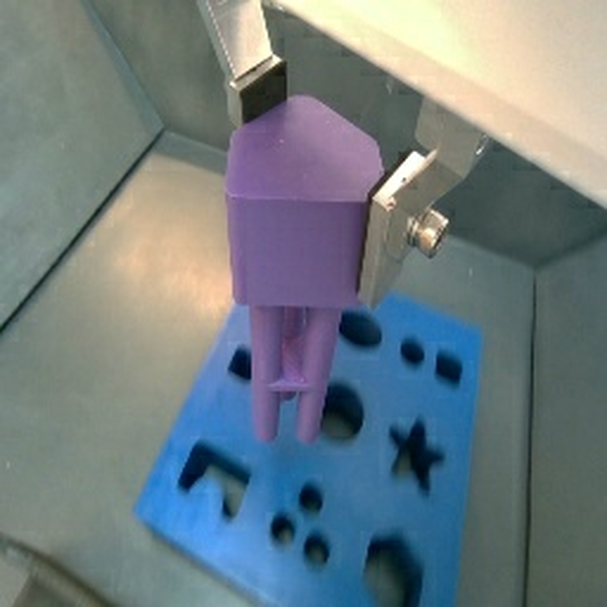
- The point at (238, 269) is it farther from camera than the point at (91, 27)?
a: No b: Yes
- a
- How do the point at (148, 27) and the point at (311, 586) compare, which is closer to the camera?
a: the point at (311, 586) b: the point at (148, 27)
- a
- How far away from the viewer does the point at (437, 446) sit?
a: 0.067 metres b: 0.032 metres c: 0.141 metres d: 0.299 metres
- d
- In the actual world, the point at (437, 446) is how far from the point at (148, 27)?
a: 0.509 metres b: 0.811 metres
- a
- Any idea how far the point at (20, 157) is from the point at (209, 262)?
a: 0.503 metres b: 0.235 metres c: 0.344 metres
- b
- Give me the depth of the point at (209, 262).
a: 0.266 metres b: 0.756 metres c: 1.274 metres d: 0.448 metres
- d
